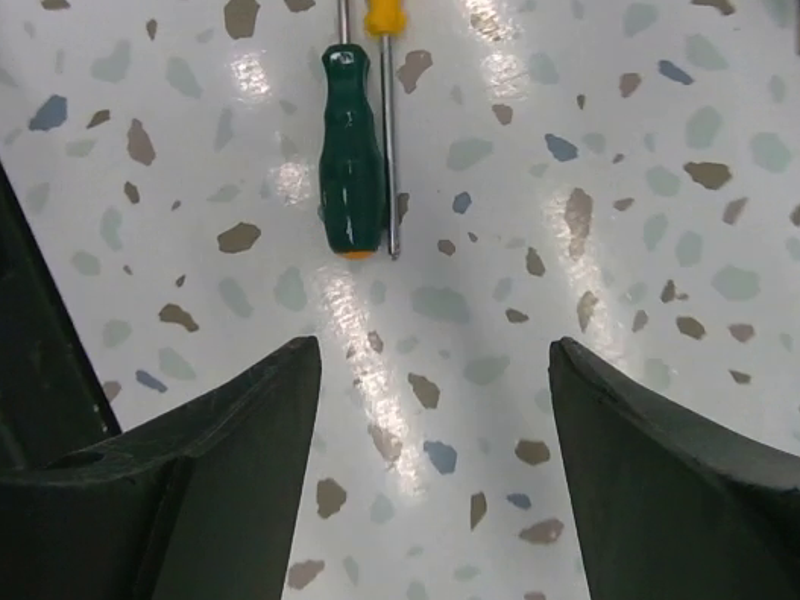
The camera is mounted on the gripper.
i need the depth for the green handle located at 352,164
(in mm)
~243 mm
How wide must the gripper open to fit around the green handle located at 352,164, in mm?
~23 mm
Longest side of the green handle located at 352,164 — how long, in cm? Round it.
~9 cm
